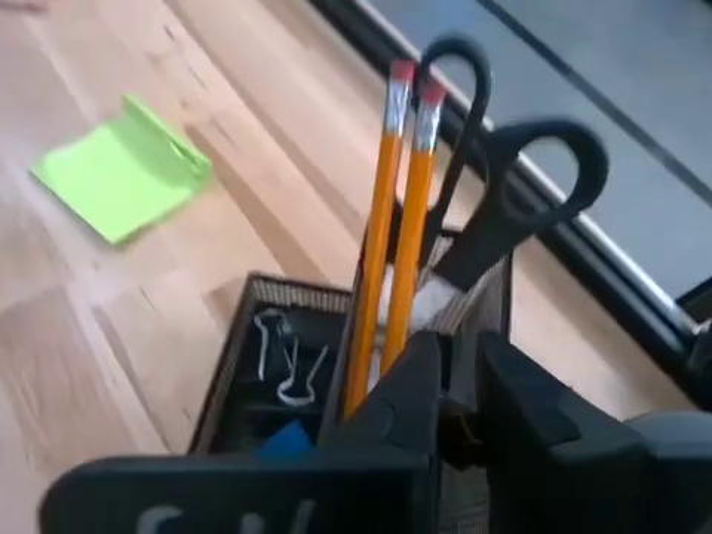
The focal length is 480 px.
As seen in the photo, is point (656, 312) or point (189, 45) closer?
point (656, 312)

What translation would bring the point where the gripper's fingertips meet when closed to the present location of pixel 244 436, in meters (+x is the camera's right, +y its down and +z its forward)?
(-0.073, 0.058, 0.116)

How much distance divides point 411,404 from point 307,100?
0.971 feet

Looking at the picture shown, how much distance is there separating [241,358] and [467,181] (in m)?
0.176

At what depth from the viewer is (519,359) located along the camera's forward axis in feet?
0.279

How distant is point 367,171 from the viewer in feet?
1.002

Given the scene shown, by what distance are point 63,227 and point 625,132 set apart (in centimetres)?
168.6

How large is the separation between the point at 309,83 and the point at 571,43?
1772 mm

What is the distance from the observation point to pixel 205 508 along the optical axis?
1.44 inches

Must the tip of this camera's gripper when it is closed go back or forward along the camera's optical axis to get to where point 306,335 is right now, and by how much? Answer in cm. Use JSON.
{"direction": "forward", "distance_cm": 13.6}

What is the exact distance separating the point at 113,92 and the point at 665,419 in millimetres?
364

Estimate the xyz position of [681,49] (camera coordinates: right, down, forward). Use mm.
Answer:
(1303, -875, 1774)

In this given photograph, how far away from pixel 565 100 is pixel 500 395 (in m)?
1.751

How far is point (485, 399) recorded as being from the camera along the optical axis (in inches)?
3.19

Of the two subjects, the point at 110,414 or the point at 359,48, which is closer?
the point at 110,414

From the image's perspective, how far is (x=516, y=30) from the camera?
172.7 centimetres

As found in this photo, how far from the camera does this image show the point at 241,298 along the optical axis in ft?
0.783

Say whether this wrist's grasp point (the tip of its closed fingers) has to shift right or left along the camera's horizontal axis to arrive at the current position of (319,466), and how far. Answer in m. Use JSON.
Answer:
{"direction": "left", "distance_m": 0.026}

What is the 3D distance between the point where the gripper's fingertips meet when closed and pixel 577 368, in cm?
17.7

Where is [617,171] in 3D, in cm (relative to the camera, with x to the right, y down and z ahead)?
(82.7, -30.3, 143.1)

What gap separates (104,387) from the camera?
0.233m

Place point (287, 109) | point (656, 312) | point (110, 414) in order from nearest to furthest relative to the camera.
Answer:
point (110, 414) → point (656, 312) → point (287, 109)

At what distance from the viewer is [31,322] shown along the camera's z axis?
0.246 m

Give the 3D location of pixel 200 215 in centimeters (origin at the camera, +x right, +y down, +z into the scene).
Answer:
(-8.6, -2.9, 28.1)

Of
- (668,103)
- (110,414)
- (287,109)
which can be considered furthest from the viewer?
(668,103)

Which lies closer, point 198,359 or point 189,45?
point 198,359

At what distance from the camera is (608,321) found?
26.5 cm
